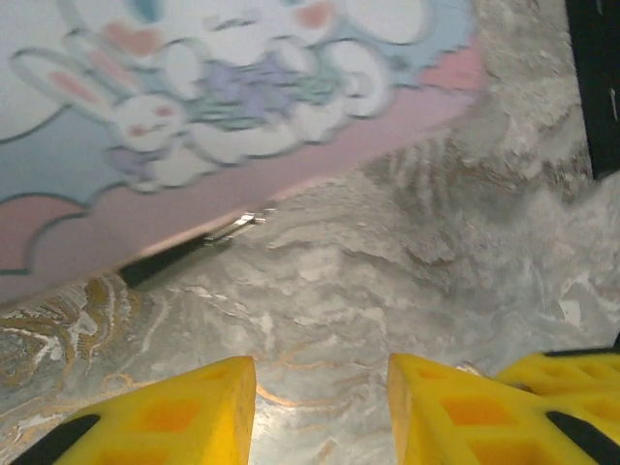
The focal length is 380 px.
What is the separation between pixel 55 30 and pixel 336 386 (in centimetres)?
17.0

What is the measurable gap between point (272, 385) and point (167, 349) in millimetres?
49

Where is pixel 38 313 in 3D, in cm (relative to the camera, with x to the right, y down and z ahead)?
(-9.2, 2.7, 12.5)

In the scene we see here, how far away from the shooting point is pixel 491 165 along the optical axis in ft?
0.813

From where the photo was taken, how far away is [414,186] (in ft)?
0.695

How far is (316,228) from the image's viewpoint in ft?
0.589

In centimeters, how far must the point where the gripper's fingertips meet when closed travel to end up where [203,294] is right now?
7.6

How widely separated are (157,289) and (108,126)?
0.286 ft

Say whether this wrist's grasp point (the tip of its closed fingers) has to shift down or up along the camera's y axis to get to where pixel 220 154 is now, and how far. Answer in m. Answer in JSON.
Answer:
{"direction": "up", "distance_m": 0.052}

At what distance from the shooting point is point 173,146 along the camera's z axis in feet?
0.247

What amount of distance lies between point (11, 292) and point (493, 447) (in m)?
0.082

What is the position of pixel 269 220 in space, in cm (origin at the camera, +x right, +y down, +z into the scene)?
(-2.0, -0.6, 16.7)

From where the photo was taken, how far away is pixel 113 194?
0.070m

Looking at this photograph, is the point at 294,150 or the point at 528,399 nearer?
the point at 528,399

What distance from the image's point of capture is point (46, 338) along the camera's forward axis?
4.94 inches

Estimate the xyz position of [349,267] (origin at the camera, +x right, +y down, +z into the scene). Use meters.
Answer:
(0.017, 0.017, 0.189)

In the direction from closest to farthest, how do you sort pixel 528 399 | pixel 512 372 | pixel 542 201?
pixel 528 399
pixel 512 372
pixel 542 201

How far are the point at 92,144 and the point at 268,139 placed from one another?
0.114ft

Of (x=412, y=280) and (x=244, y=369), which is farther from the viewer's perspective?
(x=412, y=280)

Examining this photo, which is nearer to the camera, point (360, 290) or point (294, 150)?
point (294, 150)

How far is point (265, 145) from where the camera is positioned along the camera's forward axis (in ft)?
0.279

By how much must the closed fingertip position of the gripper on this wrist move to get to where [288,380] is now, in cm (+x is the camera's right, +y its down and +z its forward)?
(-1.3, 3.1, 7.7)

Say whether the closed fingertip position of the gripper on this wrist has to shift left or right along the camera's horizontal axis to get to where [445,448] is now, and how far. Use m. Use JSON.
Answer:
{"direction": "right", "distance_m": 0.018}

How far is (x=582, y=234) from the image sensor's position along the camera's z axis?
306 millimetres

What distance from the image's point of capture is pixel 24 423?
4.81 inches

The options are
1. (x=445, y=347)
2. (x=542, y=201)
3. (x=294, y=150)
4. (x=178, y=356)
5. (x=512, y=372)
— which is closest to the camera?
(x=294, y=150)

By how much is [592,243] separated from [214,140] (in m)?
0.347
